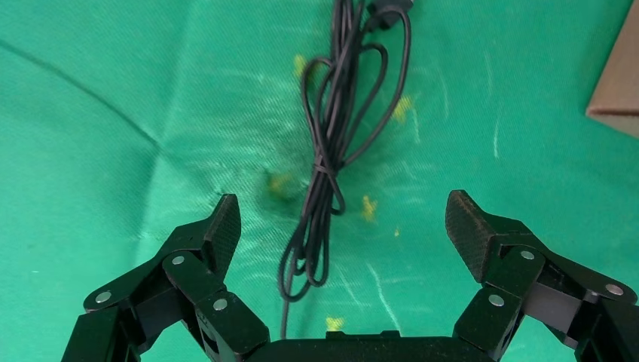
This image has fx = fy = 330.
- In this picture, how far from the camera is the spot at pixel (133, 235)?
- about 16.7cm
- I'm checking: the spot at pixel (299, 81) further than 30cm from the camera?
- no
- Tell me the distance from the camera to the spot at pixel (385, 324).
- about 22.4cm
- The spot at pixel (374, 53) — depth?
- about 17.3cm
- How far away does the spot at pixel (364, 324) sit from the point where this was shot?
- about 22.0cm
